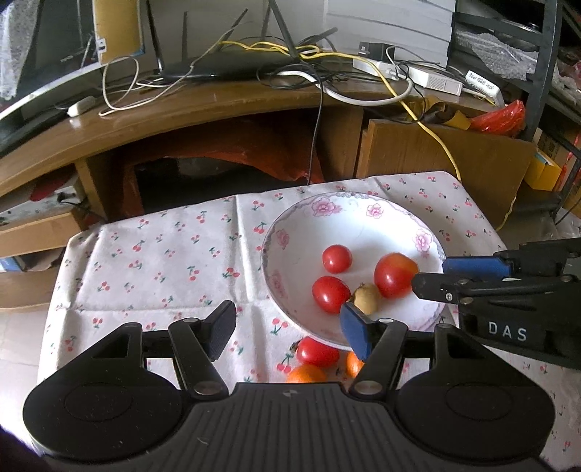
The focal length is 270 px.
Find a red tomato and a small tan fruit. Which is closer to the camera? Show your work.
Red tomato: pixel (317, 351), depth: about 20.0 cm
Small tan fruit: pixel (367, 295), depth: about 22.0 cm
Compare the depths: 20.0 < 22.0
Closer to the camera: red tomato
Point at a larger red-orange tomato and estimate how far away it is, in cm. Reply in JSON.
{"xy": [396, 275], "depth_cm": 22.4}
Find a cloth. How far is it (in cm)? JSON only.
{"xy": [163, 261], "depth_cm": 28.1}
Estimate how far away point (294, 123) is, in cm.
50.8
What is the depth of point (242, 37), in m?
0.50
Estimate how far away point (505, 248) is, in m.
0.29
